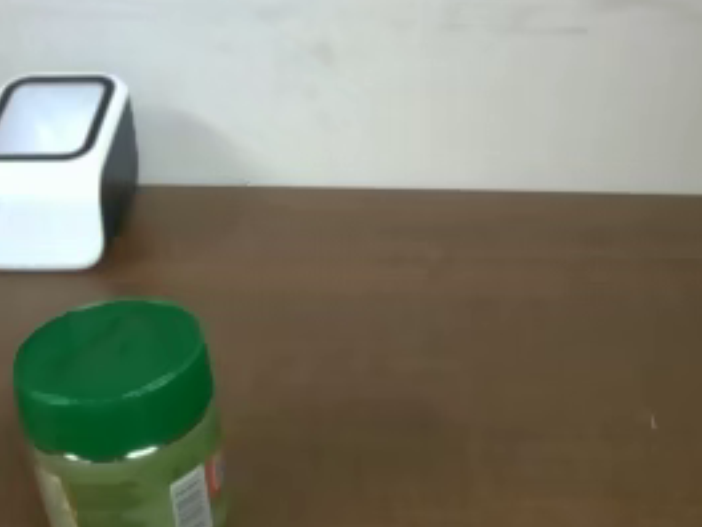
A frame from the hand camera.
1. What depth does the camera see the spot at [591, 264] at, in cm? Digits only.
52.4
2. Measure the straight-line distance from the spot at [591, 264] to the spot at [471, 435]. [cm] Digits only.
18.4
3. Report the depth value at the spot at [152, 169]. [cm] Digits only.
64.7
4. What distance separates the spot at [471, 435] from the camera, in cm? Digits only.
38.4
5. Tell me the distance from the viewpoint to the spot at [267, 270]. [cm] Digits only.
52.8
